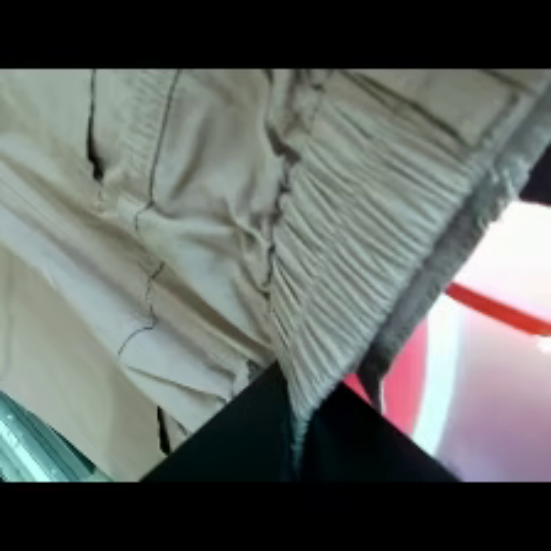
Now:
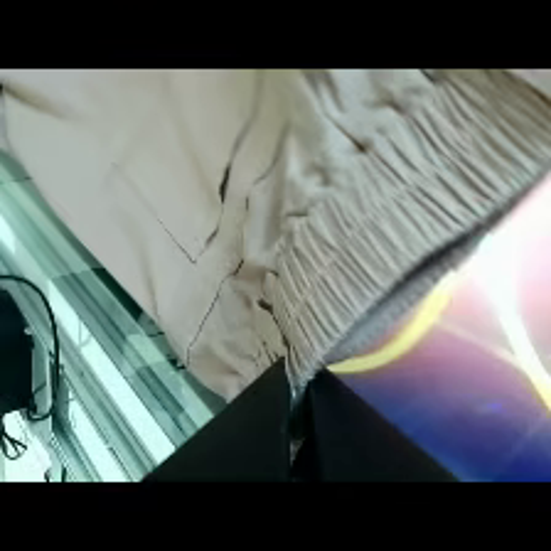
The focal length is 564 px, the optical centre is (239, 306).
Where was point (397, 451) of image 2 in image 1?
on the gripper
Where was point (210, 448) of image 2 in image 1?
on the gripper
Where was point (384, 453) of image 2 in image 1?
on the gripper
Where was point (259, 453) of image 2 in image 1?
on the gripper
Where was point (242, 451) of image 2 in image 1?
on the gripper
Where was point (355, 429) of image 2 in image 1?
on the gripper
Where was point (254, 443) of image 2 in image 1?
on the gripper
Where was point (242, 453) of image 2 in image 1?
on the gripper
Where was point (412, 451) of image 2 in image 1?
on the gripper
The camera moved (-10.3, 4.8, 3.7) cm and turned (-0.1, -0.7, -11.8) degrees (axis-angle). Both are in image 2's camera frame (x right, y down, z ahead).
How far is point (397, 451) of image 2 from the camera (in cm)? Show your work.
In image 1: it moves with the camera, so can't triangulate
Depth ≈ 10.8 cm
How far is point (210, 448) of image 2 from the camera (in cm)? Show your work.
In image 1: it moves with the camera, so can't triangulate
Depth ≈ 10.9 cm
